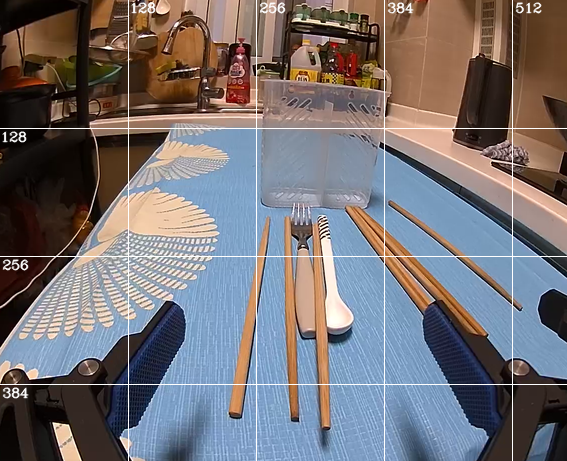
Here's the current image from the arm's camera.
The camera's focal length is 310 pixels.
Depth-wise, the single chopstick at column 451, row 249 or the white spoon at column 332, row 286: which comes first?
Between the single chopstick at column 451, row 249 and the white spoon at column 332, row 286, the one closer to the camera is the white spoon.
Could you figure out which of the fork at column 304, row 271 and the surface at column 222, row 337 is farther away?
Comparing the surface at column 222, row 337 and the fork at column 304, row 271, the more distant object is the fork at column 304, row 271.
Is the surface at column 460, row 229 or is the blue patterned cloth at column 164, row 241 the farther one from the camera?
Comparing the blue patterned cloth at column 164, row 241 and the surface at column 460, row 229, the more distant object is the surface at column 460, row 229.
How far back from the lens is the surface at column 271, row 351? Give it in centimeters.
The camera is separated from the surface at column 271, row 351 by 18.2 cm.
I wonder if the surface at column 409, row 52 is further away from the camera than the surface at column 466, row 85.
yes
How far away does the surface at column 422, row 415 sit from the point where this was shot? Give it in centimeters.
From where the picture was taken, the surface at column 422, row 415 is about 13.5 cm away.
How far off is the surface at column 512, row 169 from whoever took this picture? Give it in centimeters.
From the viewpoint of this photo, the surface at column 512, row 169 is 46.2 cm away.
